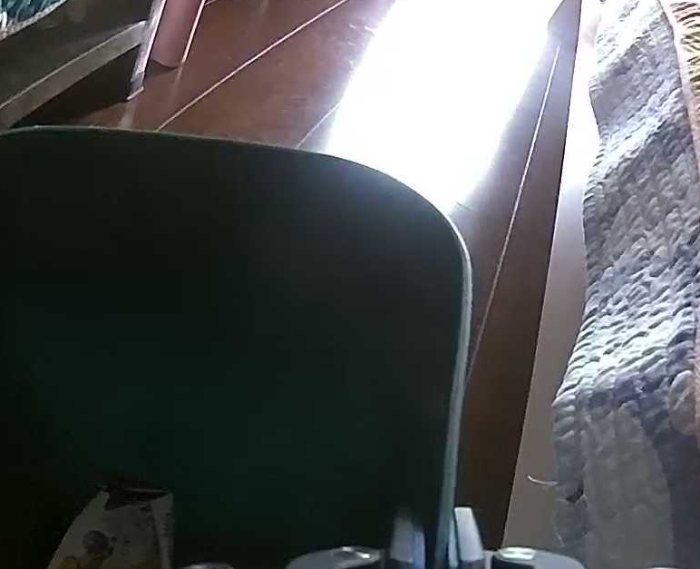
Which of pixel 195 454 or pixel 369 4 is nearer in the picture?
pixel 195 454

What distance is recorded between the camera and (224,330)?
9.25 inches

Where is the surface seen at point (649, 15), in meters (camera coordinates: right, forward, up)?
(0.306, 0.629, 0.295)

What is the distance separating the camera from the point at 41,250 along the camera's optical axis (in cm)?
22.7

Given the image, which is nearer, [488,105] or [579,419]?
[579,419]

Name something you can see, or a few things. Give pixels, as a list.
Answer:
- printed wrapper (116, 546)

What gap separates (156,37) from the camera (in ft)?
2.407

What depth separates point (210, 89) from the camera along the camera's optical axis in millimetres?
809

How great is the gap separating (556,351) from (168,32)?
1.908ft

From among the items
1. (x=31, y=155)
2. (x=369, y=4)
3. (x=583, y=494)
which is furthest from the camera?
(x=369, y=4)

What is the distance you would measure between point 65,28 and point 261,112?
0.944 feet

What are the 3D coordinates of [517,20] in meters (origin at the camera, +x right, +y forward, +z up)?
(0.375, 1.480, 0.632)

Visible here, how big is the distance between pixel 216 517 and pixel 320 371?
0.282ft

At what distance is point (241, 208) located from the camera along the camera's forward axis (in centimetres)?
22.1

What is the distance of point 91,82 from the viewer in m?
0.665

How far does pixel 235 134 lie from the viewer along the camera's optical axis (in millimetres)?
769

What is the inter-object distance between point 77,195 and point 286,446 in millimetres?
117

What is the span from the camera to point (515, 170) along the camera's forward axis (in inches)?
38.09
